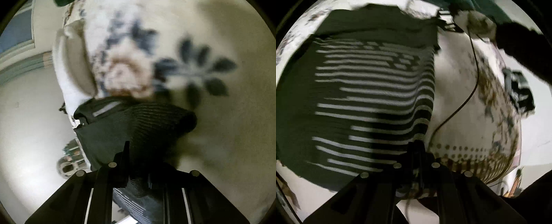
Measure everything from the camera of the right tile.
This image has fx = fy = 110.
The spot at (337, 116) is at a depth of 14.3 centimeters.
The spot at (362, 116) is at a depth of 15.8 centimeters.
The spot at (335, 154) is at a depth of 12.7 centimeters.
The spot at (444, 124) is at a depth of 24.8 centimeters.
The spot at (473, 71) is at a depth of 34.2 centimeters.
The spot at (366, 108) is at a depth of 16.4 centimeters.
